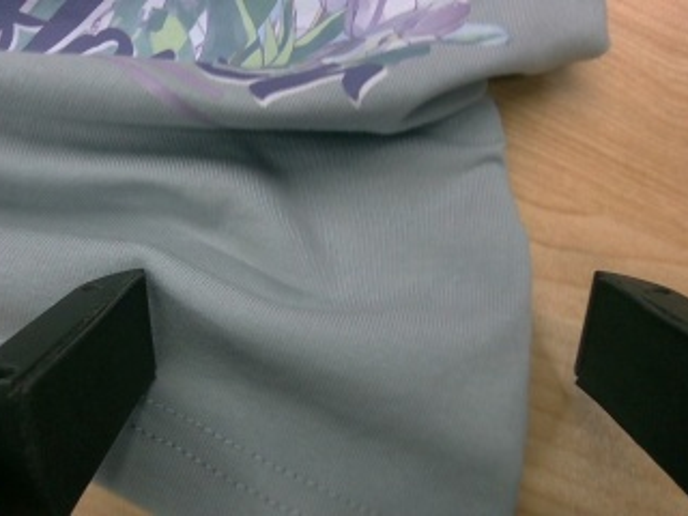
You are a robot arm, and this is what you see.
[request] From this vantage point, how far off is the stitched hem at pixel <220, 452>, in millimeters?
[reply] 82
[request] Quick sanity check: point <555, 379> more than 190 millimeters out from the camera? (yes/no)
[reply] No.
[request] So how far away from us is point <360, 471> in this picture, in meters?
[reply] 0.084
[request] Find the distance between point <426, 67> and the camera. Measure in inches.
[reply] 3.8
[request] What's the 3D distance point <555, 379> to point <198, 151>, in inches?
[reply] 3.5
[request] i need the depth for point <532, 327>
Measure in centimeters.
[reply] 9.8
